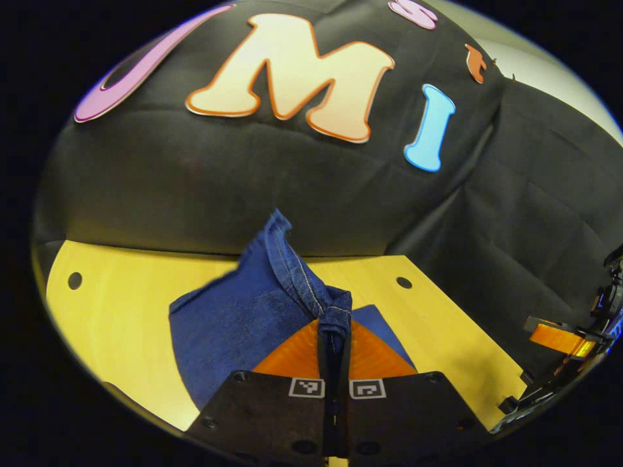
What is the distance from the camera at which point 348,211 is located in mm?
469

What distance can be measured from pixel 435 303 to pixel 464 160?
55.6 cm

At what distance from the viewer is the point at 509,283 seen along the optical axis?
490 mm

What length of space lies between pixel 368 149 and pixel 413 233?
16.05 inches

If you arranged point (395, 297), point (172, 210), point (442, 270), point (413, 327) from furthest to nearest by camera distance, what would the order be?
point (442, 270) → point (395, 297) → point (413, 327) → point (172, 210)

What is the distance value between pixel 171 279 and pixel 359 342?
1.267ft

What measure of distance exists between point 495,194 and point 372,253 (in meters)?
0.54

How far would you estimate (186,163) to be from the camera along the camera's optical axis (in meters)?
0.28

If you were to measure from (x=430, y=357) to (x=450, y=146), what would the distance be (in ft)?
2.11

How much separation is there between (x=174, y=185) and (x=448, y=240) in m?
0.90

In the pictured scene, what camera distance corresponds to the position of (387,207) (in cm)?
51.5

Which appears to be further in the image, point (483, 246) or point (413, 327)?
point (483, 246)

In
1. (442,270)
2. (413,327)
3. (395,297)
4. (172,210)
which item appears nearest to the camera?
(172,210)

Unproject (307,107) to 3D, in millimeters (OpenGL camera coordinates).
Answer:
(-15, 243, -295)

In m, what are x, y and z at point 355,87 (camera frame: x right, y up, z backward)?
(0.071, 0.315, -0.293)

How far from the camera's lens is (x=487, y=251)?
22.41 inches

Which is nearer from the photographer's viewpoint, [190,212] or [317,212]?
[190,212]

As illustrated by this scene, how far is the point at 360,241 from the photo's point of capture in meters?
0.56

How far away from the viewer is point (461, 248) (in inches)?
25.97

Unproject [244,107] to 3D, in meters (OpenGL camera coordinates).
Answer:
(-0.113, 0.222, -0.256)

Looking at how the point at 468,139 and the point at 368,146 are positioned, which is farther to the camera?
the point at 468,139

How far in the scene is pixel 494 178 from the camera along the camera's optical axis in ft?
1.71

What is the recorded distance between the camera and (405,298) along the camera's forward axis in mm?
471
